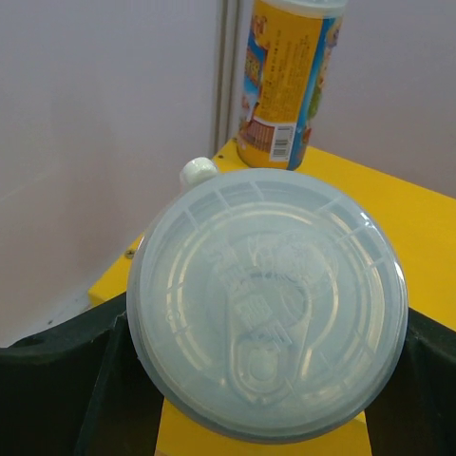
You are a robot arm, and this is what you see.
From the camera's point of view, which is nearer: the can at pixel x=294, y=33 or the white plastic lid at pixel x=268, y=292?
The white plastic lid is closer.
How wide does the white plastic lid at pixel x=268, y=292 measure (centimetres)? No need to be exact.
I'd put it at 6 centimetres.
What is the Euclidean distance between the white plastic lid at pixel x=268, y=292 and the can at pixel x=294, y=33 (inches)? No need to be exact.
~9 inches
